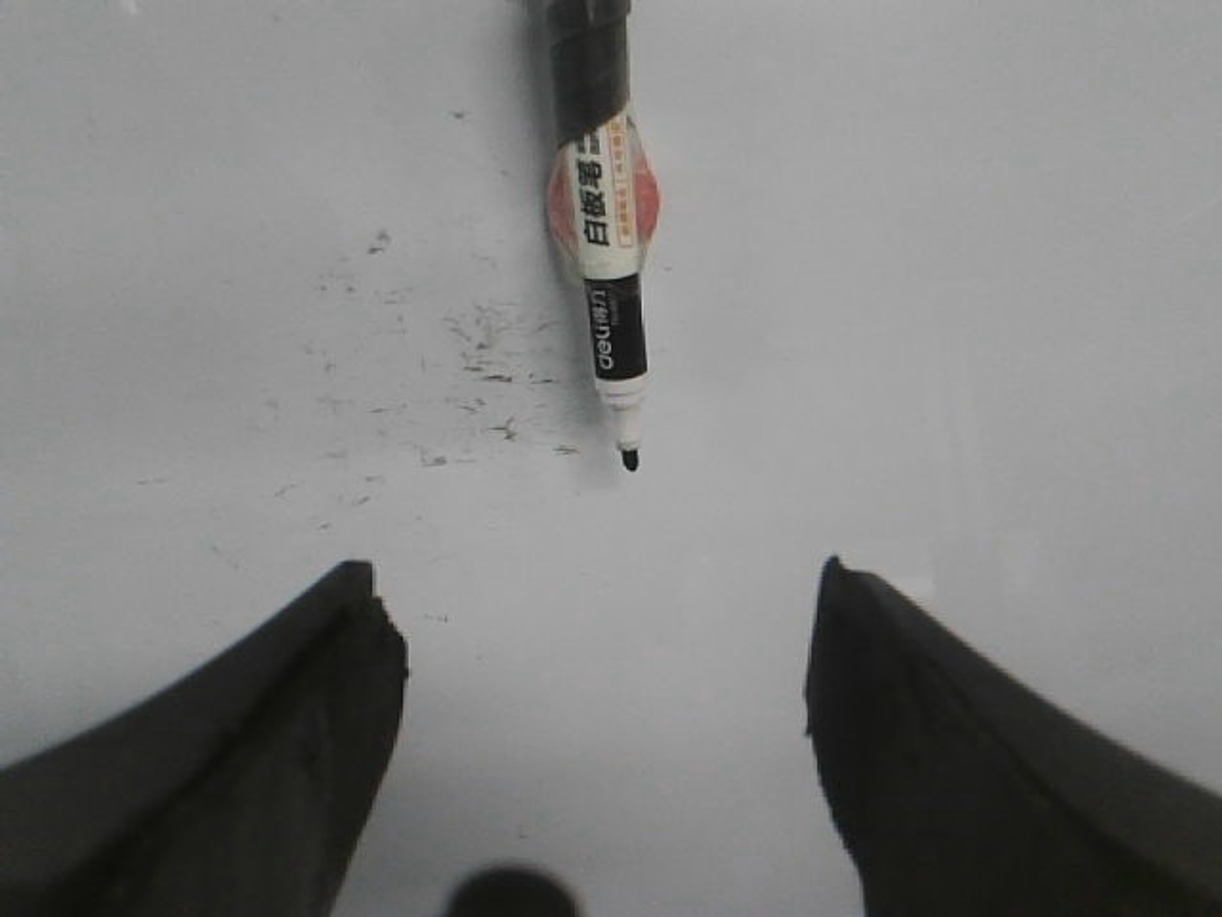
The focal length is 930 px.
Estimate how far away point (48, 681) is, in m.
0.310
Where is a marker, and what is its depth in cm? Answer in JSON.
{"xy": [604, 190], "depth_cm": 22.8}
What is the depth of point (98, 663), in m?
0.308
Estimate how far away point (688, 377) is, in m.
0.278
